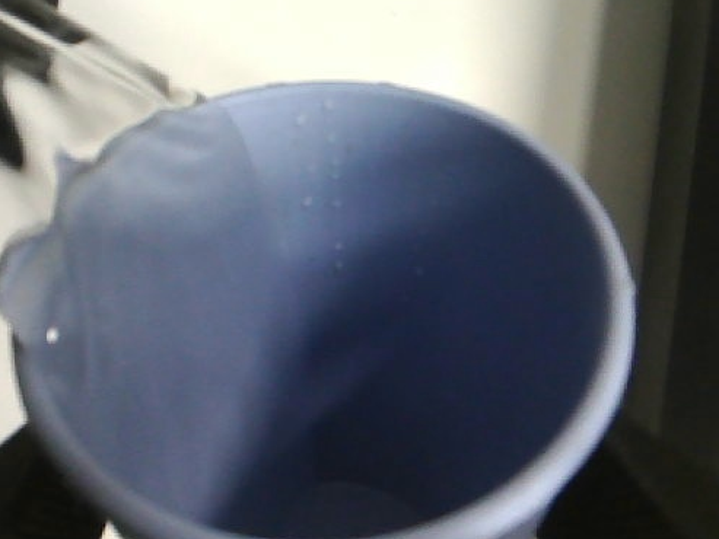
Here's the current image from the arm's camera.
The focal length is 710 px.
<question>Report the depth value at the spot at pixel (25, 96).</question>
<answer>12.4 cm</answer>
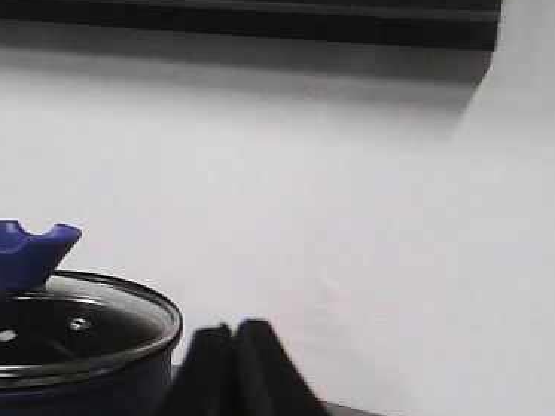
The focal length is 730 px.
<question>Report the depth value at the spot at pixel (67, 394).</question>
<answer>33.2 cm</answer>
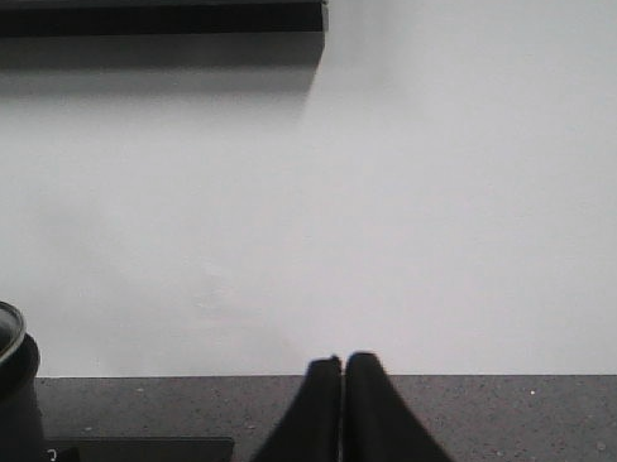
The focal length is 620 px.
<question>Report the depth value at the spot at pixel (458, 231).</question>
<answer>55.7 cm</answer>
